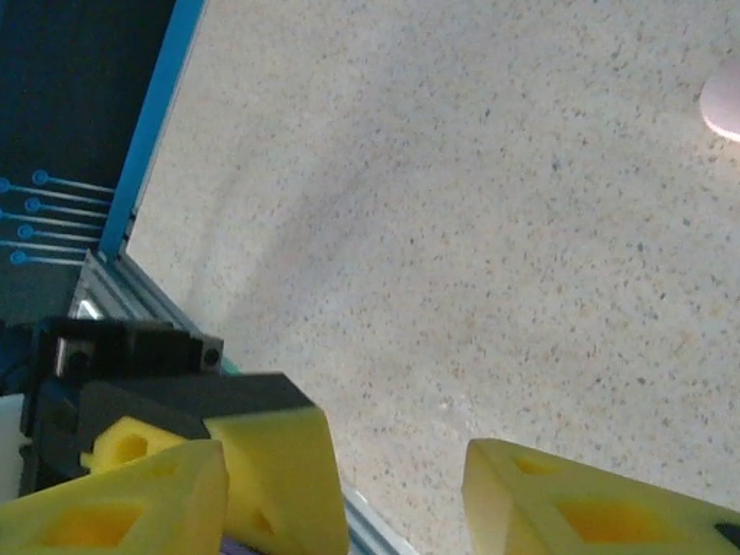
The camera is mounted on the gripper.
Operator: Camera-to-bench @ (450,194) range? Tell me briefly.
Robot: 407 mm.
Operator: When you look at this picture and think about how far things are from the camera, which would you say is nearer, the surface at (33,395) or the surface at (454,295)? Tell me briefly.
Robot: Should be the surface at (33,395).
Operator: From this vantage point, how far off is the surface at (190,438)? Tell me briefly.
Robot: Around 123 mm.
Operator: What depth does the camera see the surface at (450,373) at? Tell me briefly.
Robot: 398 mm from the camera.
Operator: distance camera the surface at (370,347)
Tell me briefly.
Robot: Depth: 443 mm.
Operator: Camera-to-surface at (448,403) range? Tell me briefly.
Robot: 398 mm, roughly.
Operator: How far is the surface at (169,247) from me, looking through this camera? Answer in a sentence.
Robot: The camera is 627 mm from the surface at (169,247).
